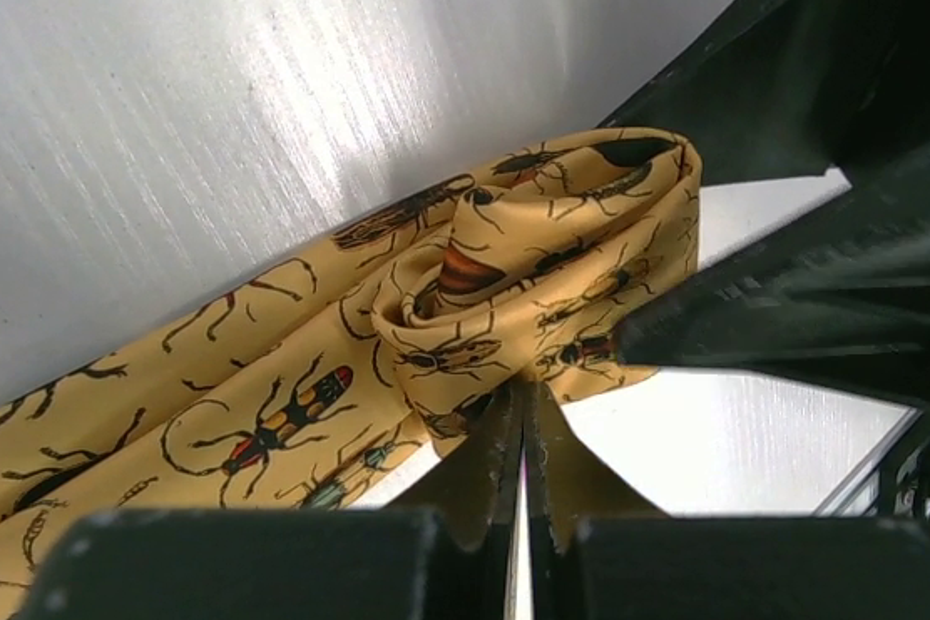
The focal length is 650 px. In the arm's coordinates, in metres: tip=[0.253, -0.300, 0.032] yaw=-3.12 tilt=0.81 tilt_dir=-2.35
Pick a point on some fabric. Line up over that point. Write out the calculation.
Fabric: at (362, 351)
Where the gripper would land: (482, 364)
Gap right in the picture ≈ -0.035 m
Gap up in the picture ≈ 0.017 m
Picture right, in the arm's axes = (cos(yaw), sin(yaw)) = (cos(-3.12), sin(-3.12)) = (-1.000, -0.022)
Picture up, in the arm's axes = (-sin(yaw), cos(yaw)) = (0.022, -1.000)
Move = gap right × picture right + gap up × picture up = -0.035 × (-1.000, -0.022) + 0.017 × (0.022, -1.000) = (0.035, -0.016) m
Goal = tip + move = (0.253, -0.300) + (0.035, -0.016) = (0.288, -0.316) m
Length of the move = √(0.035² + (-0.016)²) = 0.038 m
Lined up already (within 0.02 m)? 0.038 ≥ 0.02, so no
